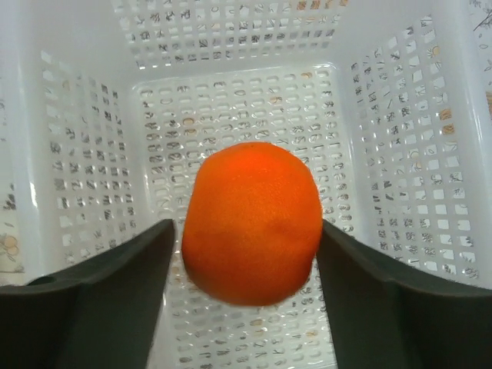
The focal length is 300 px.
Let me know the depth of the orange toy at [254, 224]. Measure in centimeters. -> Seen from the camera, the orange toy at [254, 224] lies at a depth of 12.4 centimeters.
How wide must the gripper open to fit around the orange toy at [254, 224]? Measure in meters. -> A grasp on the orange toy at [254, 224] requires a jaw opening of about 0.060 meters.
